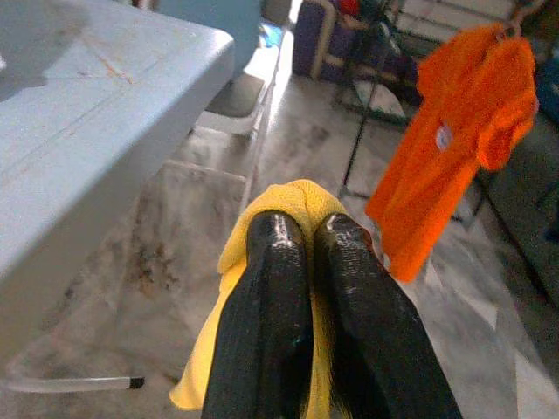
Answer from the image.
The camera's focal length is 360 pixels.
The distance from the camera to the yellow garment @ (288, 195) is 10 cm.
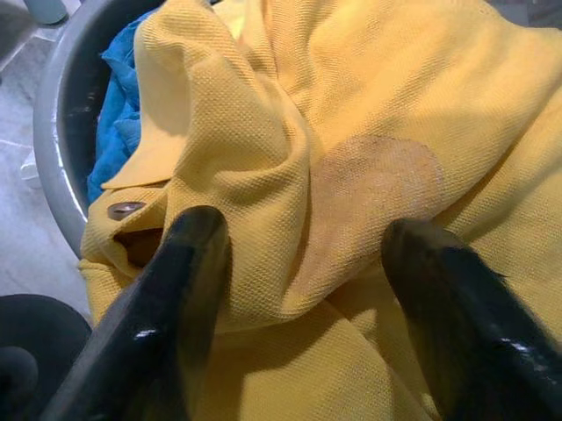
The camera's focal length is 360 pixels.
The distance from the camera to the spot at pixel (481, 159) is 11 cm.
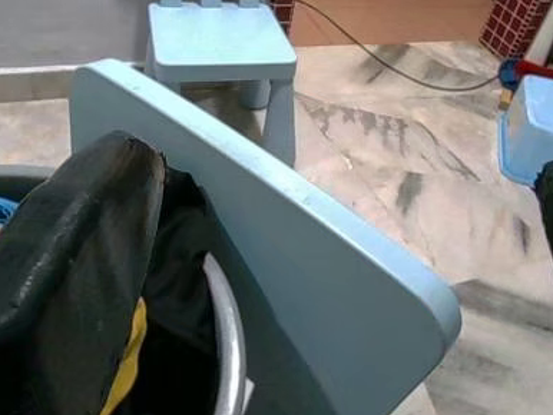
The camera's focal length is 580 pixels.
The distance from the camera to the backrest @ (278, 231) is 42 cm.
